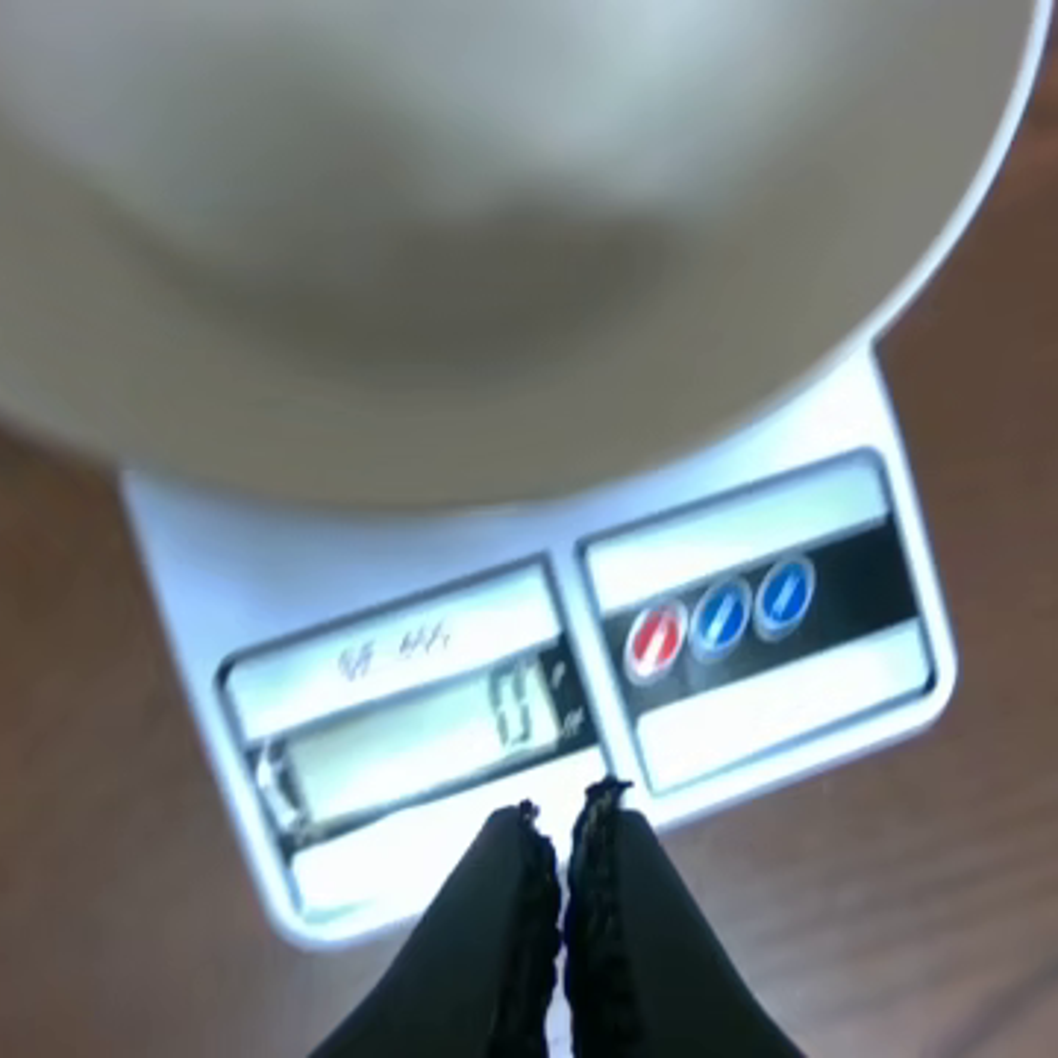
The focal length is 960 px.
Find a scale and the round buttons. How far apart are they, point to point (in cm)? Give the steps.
Scale: pixel (504, 559), depth ~ 18.8 cm
Round buttons: pixel (718, 615), depth ~ 19.5 cm
Difference in the image plane ~ 4.5 cm
Depth difference = 19.5 - 18.8 = 0.7 cm
Distance = sqrt(difference in the image plane**2 + depth difference**2) = sqrt(4.5**2 + 0.7**2) = 4.6 cm
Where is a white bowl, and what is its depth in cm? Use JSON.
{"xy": [360, 265], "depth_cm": 17.4}
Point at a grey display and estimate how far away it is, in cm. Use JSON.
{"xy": [407, 771], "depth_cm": 18.7}
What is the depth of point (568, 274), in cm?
17.2
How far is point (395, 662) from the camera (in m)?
0.185
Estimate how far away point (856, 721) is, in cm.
20.1
